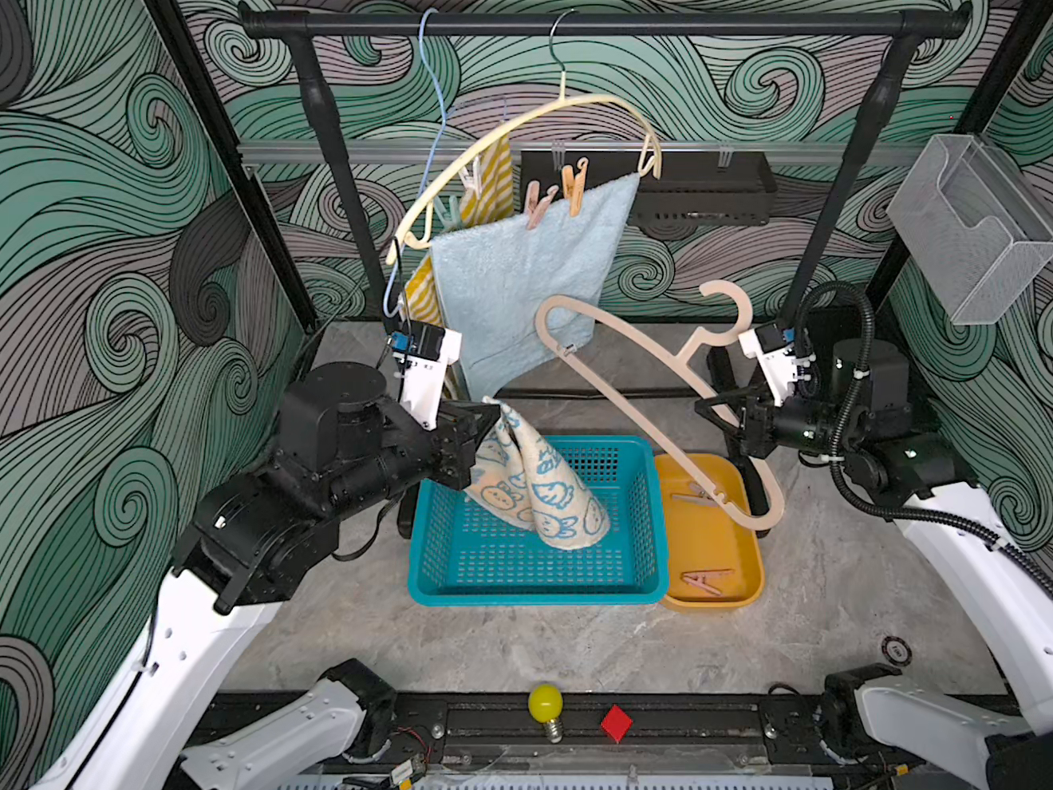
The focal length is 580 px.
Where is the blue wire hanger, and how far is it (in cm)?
(388, 288), 56.1 cm
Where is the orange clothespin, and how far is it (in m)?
(573, 186), 0.670 m
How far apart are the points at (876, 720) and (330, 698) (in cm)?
58.3
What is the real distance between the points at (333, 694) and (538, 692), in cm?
26.2
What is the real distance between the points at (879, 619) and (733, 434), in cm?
42.3
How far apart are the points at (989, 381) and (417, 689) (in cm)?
97.6
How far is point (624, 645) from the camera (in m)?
0.825
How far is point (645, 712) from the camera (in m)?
0.772
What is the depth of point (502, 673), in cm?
79.8
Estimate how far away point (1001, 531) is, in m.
0.474
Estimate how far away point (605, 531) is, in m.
0.778
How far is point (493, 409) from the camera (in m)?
0.590
